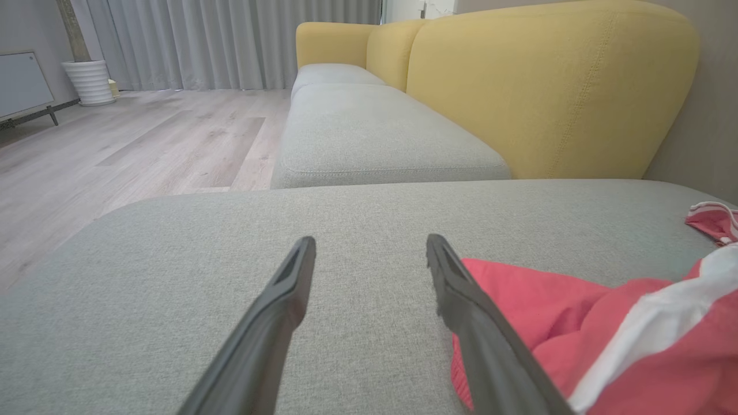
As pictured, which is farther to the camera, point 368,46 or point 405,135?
point 368,46

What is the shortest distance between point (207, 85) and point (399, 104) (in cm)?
320.5

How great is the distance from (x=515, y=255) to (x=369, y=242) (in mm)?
152

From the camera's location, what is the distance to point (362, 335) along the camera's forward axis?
0.696 ft

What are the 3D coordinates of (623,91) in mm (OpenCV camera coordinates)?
(505, -255, 532)

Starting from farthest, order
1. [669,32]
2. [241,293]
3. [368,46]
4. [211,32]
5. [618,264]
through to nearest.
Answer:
[211,32] → [368,46] → [669,32] → [618,264] → [241,293]

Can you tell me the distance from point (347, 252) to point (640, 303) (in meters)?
0.224

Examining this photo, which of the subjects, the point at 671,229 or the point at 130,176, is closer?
the point at 671,229

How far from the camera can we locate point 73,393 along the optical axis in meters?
0.171

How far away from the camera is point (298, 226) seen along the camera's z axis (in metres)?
0.329

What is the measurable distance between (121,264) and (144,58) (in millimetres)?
3939

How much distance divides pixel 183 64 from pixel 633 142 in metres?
3.959

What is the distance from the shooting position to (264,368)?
6.3 cm

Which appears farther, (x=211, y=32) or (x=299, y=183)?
(x=211, y=32)

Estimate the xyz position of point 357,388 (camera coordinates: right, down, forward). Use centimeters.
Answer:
(-0.7, 11.0, 18.2)

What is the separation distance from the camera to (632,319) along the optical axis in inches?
5.99

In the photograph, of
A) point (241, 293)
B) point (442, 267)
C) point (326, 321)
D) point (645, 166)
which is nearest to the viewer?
point (442, 267)

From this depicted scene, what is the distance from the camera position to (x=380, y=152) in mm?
628

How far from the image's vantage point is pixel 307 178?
0.576m

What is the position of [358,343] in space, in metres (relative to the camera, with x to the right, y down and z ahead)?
(-0.007, 0.091, 0.207)

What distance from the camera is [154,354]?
195 mm

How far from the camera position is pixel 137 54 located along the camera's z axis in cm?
293.9

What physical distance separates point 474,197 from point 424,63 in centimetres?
109.9
